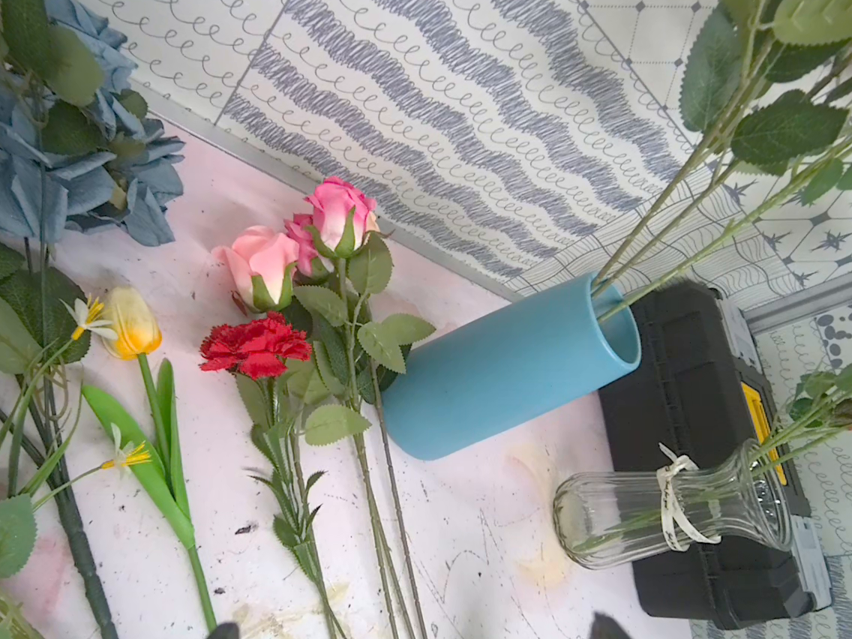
The breadth of the matte blue cylindrical vase at [533, 355] is about 8.1 cm.
